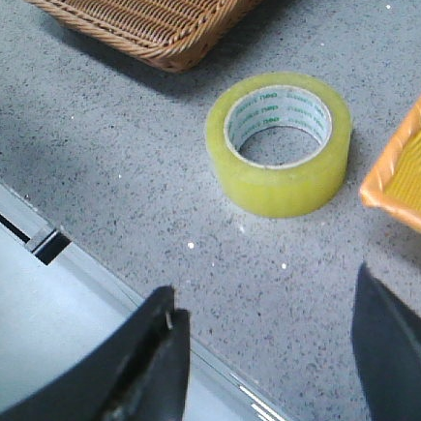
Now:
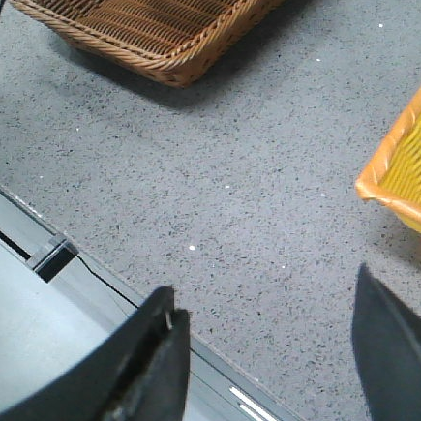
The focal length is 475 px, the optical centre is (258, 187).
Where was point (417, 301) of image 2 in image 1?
[420, 303]
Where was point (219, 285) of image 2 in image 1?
[218, 284]
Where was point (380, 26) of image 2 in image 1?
[388, 7]
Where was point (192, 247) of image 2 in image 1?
[191, 244]
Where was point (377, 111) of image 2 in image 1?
[383, 101]
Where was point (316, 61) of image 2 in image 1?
[320, 45]
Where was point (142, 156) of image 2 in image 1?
[140, 147]
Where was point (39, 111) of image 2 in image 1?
[32, 98]
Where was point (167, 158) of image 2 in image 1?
[165, 149]
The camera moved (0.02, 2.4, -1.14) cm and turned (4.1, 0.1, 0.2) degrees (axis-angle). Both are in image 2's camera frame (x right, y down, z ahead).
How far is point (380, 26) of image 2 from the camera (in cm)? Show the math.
Same point in image 1: (388, 7)
Lens distortion: small
Without the rotation = (388, 7) rotated by (-4.1, -0.1, -0.2) degrees = (383, 45)
Disparity in y = 45 − 26 = 19 px
Pixels from centre = 45 − 187 = -142 px
Depth = (focal length × move down − pixels from centre × move ahead) / disparity = (475 × 2.4 − (-142) × (-1.14)) / 19 = (1140 − 161.88) / 19 = 978.12 / 19 = 51.5 cm
